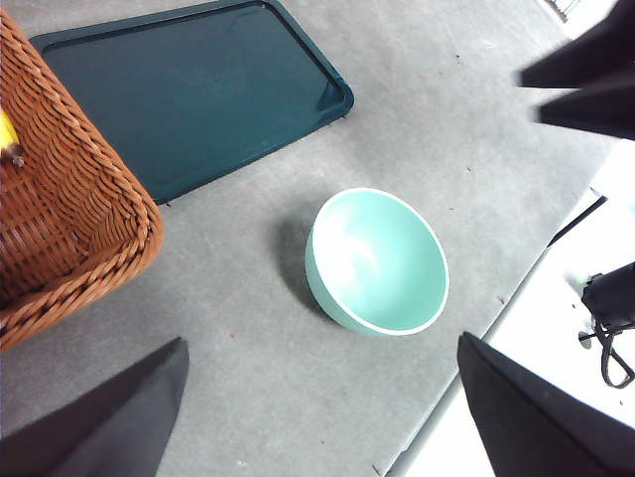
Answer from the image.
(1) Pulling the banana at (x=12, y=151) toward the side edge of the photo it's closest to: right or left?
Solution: left
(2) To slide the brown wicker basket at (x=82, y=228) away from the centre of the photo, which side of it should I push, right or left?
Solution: right
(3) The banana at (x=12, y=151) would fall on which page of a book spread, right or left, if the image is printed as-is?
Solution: left
